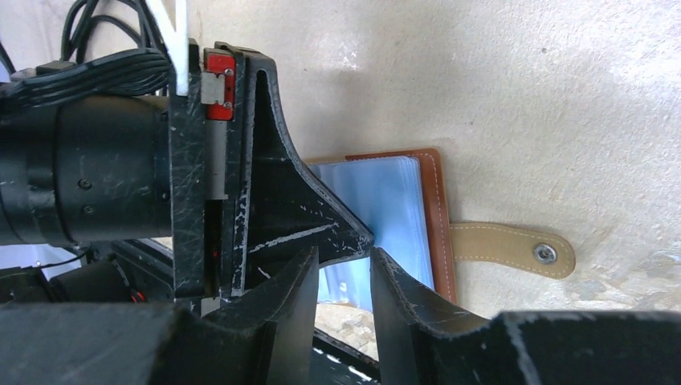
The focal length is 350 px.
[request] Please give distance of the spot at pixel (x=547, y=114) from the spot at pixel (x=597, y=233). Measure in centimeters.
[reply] A straight line from the spot at pixel (x=547, y=114) to the spot at pixel (x=597, y=233) would be 5.8cm long.
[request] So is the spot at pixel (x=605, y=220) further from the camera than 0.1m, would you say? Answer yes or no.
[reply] yes
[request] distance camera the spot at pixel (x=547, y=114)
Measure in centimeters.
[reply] The estimated depth of the spot at pixel (x=547, y=114) from the camera is 15.3cm.
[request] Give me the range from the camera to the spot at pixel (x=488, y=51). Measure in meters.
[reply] The depth of the spot at pixel (x=488, y=51) is 0.159m.
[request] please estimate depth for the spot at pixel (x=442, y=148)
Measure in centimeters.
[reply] The depth of the spot at pixel (x=442, y=148) is 18.1cm.
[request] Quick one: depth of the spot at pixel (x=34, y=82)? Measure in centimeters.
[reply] From where the picture was taken, the spot at pixel (x=34, y=82) is about 10.9cm away.
